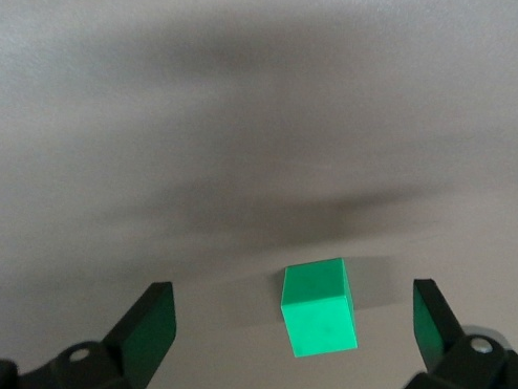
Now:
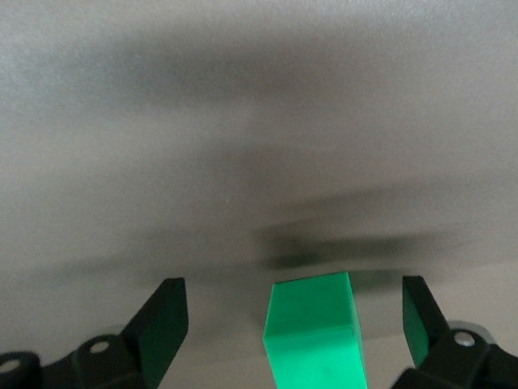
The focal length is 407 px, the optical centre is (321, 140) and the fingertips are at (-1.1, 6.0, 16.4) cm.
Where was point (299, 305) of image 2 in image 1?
[308, 280]
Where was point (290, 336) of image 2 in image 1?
[301, 304]
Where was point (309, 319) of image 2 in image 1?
[316, 290]
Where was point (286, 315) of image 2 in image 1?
[297, 289]
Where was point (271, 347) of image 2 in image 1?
[286, 312]
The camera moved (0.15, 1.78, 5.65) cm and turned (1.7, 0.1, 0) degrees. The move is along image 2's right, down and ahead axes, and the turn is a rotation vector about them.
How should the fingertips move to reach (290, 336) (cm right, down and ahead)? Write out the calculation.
Match in image 1: (301, 304)
Lens distortion: small
Without the rotation = (301, 304) rotated by (-1.7, -0.1, 0) degrees = (300, 318)
Parallax in y = 318 − 336 = -18 px
Pixels from centre = 318 − 140 = 178 px
Depth = (focal length × move down − pixels from centre × move ahead) ÷ parallax = (407 × 1.78 − 178 × 5.65) ÷ (-18) = (724.46 − 1005.7) ÷ (-18) = -281.24 ÷ (-18) = 15.6 cm
Right of the camera = (x − centre x) × depth ÷ focal length = (290 − 321) × 15.6 ÷ 407 = -1.2 cm
Down from the camera = (y − centre y) × depth ÷ focal length = (336 − 140) × 15.6 ÷ 407 = 7.5 cm
From the fingertips = (right, down, depth) − fingertips = (-1.2, 7.5, 15.6) − (-1.1, 6.0, 16.4) = (-0.1, 1.5, -0.8) cm
Between the fingers? maybe
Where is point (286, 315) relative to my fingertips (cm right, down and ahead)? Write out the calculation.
Match in image 1: (297, 289)
Lens distortion: small
Without the rotation = (297, 289) rotated by (-1.7, -0.1, 0) degrees = (296, 303)
Parallax in y = 303 − 315 = -12 px
Pixels from centre = 303 − 140 = 163 px
Depth = (focal length × move down − pixels from centre × move ahead) ÷ parallax = (407 × 1.78 − 163 × 5.65) ÷ (-12) = (724.46 − 920.95) ÷ (-12) = -196.49 ÷ (-12) = 16.4 cm
Right of the camera = (x − centre x) × depth ÷ focal length = (286 − 321) × 16.4 ÷ 407 = -1.4 cm
Down from the camera = (y − centre y) × depth ÷ focal length = (315 − 140) × 16.4 ÷ 407 = 7.1 cm
From the fingertips = (right, down, depth) − fingertips = (-1.4, 7.1, 16.4) − (-1.1, 6.0, 16.4) = (-0.3, 1.1, 0.0) cm
Between the fingers? maybe
